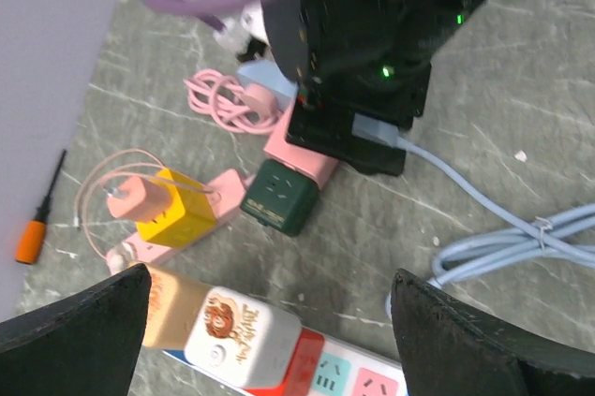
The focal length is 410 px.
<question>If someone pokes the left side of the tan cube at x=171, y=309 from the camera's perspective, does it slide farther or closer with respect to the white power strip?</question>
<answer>closer</answer>
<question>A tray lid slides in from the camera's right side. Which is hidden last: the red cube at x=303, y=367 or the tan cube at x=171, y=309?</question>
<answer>the tan cube</answer>
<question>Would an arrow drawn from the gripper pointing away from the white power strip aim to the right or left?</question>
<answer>left</answer>
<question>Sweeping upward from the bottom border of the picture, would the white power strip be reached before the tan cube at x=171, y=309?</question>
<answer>yes</answer>
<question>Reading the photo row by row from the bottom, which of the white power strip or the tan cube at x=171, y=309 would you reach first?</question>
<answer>the white power strip</answer>
